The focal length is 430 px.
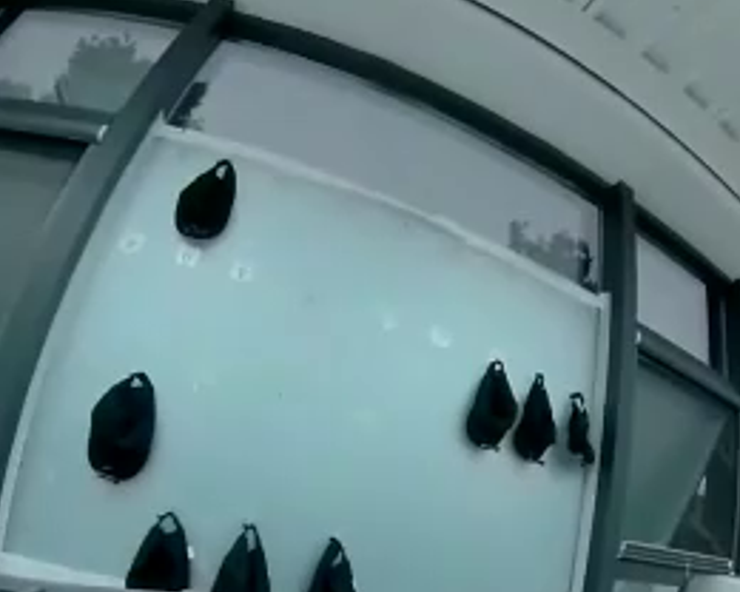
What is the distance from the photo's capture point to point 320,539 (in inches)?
36.66

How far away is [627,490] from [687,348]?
890mm

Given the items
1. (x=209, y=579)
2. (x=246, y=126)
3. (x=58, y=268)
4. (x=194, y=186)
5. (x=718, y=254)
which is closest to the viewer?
(x=209, y=579)

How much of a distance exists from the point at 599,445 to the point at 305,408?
959mm

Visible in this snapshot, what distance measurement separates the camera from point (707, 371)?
1502 mm

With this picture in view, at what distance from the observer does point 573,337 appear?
143.0 centimetres

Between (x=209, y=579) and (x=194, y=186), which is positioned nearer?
(x=209, y=579)

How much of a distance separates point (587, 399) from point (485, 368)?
0.420 m

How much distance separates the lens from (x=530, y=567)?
103.8cm

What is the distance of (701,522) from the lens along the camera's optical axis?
4.254ft

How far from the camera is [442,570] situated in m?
0.972

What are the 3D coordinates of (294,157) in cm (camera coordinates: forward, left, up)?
(141.4, 23.4, 43.9)

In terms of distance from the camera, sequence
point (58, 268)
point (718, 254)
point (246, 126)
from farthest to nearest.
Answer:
1. point (718, 254)
2. point (246, 126)
3. point (58, 268)

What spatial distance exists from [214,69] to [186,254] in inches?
29.60

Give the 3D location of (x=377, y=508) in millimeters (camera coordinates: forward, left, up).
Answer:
(1002, -13, -535)

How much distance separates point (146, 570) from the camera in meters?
0.757

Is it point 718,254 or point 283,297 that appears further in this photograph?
point 718,254

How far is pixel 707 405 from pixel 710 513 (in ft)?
1.559

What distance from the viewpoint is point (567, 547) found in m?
1.097

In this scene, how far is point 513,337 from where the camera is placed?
1346 mm

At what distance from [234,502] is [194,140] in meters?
1.048

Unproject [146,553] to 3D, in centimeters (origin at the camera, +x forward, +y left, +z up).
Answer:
(77.8, 51.6, -52.9)
